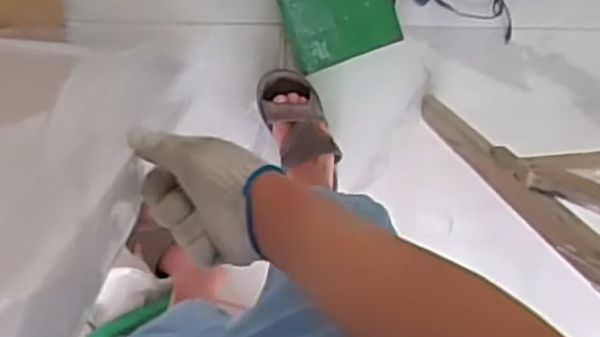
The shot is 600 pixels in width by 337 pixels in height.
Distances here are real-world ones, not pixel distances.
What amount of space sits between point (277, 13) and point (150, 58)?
0.248m

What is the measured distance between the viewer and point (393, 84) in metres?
1.320

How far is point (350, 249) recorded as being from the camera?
43.6 centimetres

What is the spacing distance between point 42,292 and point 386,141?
1.087 metres

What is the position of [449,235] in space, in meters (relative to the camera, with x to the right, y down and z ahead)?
(0.287, 0.127, 1.391)

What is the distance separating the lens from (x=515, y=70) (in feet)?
4.560

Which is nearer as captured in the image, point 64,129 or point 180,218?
point 64,129

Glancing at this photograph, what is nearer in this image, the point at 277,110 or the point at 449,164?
the point at 277,110

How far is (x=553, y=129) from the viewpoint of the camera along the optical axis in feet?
4.816

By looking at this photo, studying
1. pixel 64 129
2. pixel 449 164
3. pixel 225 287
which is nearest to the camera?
pixel 64 129

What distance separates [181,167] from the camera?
51.7cm

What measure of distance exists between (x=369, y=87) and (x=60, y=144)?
36.35 inches

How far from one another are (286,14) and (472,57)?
423 millimetres

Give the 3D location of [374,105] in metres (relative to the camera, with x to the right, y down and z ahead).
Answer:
(0.139, -0.118, 1.330)

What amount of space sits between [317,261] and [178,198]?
5.41 inches

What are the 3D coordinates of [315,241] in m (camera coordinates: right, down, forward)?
(0.010, 0.046, 0.457)

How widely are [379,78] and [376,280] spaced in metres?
0.936

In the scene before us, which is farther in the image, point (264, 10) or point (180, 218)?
point (264, 10)

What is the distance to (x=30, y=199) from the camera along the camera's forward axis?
0.376 meters

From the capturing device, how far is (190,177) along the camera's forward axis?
51.4 centimetres

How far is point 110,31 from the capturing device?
124.4 centimetres

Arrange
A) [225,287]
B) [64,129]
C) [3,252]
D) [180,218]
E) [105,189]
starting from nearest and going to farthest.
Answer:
[3,252] < [105,189] < [64,129] < [180,218] < [225,287]

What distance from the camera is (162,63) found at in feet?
3.745
